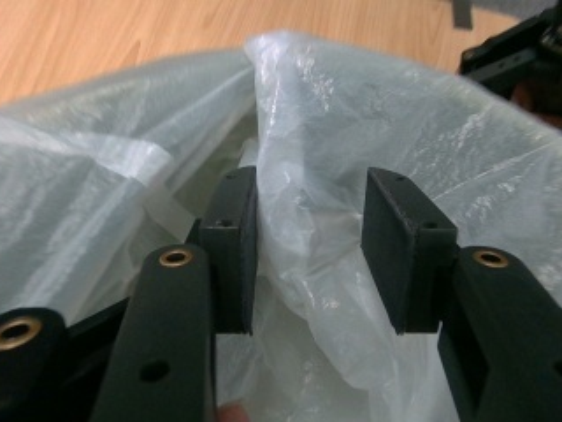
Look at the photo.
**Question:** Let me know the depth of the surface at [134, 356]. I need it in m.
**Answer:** 0.052 m

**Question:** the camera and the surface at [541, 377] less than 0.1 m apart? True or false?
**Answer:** true

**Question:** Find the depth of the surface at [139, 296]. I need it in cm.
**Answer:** 6.4 cm

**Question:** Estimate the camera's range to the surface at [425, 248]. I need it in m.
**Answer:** 0.076 m

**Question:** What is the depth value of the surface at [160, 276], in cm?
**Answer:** 6.9 cm

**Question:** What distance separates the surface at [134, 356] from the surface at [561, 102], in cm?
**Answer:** 29.1 cm

